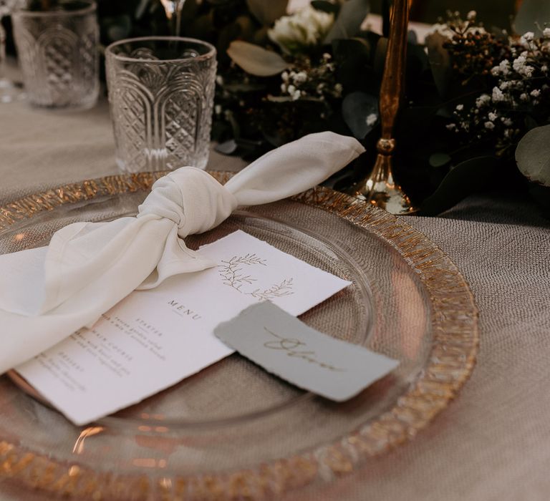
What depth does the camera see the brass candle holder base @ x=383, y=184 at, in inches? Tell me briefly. From the lens, the brass candle holder base @ x=383, y=184 is about 27.4 in away.
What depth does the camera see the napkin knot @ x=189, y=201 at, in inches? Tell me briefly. From the lens, the napkin knot @ x=189, y=201 is about 23.6 in away.
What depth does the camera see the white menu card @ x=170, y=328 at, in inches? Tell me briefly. From the lens, the white menu card @ x=170, y=328 is about 21.0 in away.
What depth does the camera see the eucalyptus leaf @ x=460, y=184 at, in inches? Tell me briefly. From the lens, the eucalyptus leaf @ x=460, y=184 is about 26.6 in away.
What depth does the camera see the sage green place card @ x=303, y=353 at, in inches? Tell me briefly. From the lens, the sage green place card @ x=303, y=353 is about 20.2 in away.
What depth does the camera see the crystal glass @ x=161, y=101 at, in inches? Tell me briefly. From the lens, the crystal glass @ x=161, y=101 is about 28.3 in away.
